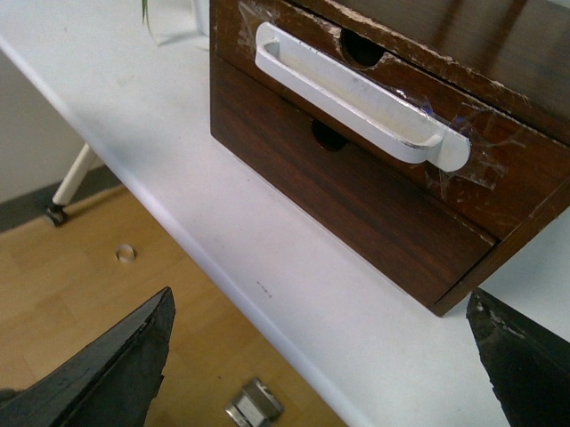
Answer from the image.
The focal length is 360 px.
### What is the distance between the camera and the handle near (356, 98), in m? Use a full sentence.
In this image, the depth of the handle near (356, 98) is roughly 0.271 m.

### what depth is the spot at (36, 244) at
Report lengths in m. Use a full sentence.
The range from the camera to the spot at (36, 244) is 1.198 m.

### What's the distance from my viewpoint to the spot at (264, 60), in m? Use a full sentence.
In this image, the depth of the spot at (264, 60) is roughly 0.284 m.

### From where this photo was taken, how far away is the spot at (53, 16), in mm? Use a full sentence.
The spot at (53, 16) lies at roughly 634 mm from the camera.

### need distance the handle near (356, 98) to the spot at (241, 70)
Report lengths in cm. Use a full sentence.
The estimated distance from the spot at (241, 70) to the handle near (356, 98) is 14.6 cm.

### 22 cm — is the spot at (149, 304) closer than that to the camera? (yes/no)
yes

